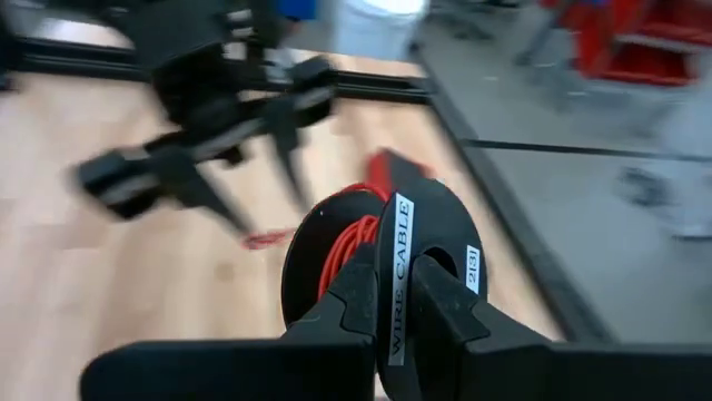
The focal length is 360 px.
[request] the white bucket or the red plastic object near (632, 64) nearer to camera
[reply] white bucket
